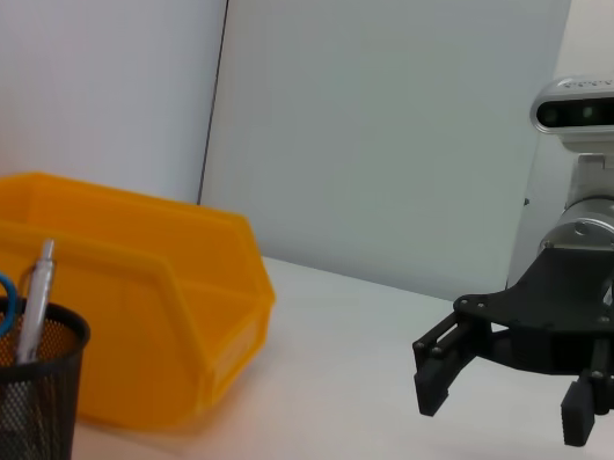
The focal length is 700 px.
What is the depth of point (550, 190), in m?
2.509
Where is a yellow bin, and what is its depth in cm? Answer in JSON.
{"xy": [130, 299], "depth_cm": 42.1}
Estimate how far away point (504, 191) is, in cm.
80.2
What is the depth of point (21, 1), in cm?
51.7
